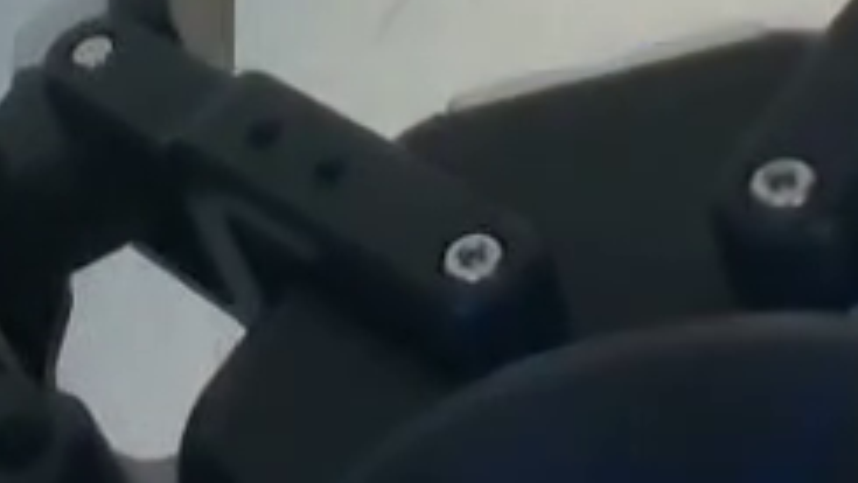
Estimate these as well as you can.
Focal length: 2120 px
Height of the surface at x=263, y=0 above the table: 0.00 metres
